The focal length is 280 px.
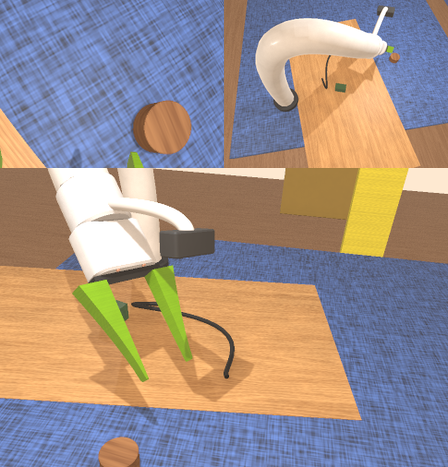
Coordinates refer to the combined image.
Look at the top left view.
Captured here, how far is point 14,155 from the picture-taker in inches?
7.39

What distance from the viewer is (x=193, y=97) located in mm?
239

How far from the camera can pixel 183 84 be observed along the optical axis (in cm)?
23.8

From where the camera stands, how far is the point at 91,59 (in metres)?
0.22

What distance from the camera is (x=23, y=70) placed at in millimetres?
200

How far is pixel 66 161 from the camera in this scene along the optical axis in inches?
7.84

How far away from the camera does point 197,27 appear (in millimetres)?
253
